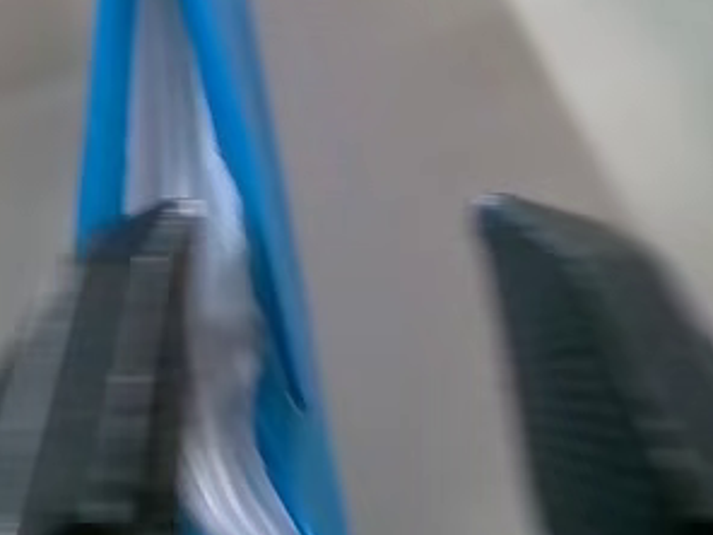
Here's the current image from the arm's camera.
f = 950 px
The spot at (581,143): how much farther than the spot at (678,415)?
13.6 centimetres
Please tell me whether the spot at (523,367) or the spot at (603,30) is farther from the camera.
The spot at (603,30)
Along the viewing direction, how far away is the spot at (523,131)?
20.9 centimetres
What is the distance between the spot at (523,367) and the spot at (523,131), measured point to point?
12.6 centimetres
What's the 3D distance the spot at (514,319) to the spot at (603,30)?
14.9 centimetres
